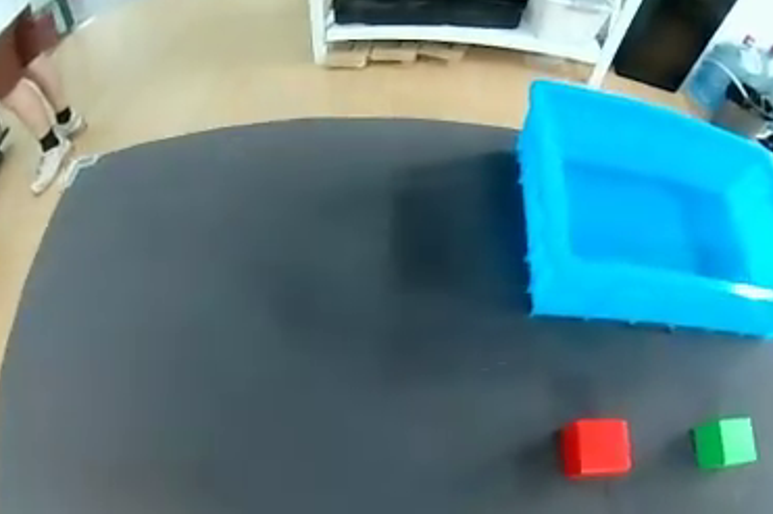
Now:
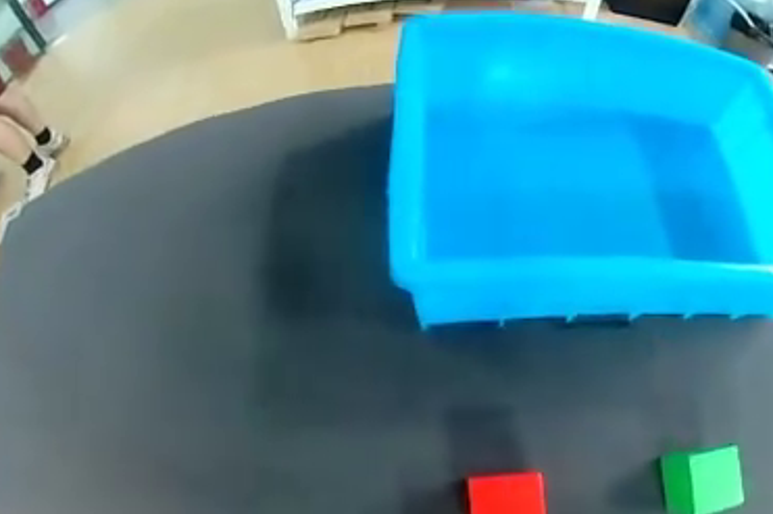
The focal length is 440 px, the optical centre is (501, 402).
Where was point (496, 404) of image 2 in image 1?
[584, 377]
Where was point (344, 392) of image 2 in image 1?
[468, 355]
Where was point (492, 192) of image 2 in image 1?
[578, 225]
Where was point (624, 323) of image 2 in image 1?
[667, 330]
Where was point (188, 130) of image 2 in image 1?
[304, 123]
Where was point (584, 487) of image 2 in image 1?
[644, 443]
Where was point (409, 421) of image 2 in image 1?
[520, 382]
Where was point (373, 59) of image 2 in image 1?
[396, 96]
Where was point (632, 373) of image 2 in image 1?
[674, 365]
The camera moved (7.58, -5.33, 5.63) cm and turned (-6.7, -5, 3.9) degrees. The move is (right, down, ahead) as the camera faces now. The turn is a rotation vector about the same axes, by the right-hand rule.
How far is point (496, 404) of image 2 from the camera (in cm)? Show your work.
Match in image 1: (584, 377)
Lens distortion: small
With the camera's turn undone = (584, 377) rotated by (6.7, 5, -3.9) degrees = (622, 317)
Parallax in x = 622 - 496 = 126 px
Pixels from centre = 622 - 501 = 121 px
Depth = (focal length · move right - pixels from centre · move ahead) / parallax = (440 · 7.58 - 121 · 5.63) / 126 = (3335.2 - 681.23) / 126 = 2653.97 / 126 = 21.1 cm
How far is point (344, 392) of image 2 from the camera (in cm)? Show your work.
Match in image 1: (468, 355)
Lens distortion: small
With the camera's turn undone = (468, 355) rotated by (6.7, 5, -3.9) degrees = (501, 303)
Parallax in x = 501 - 344 = 157 px
Pixels from centre = 501 - 501 = 0 px
Depth = (focal length · move right - pixels from centre · move ahead) / parallax = (440 · 7.58 - 0 · 5.63) / 157 = (3335.2 - 0) / 157 = 3335.2 / 157 = 21.2 cm
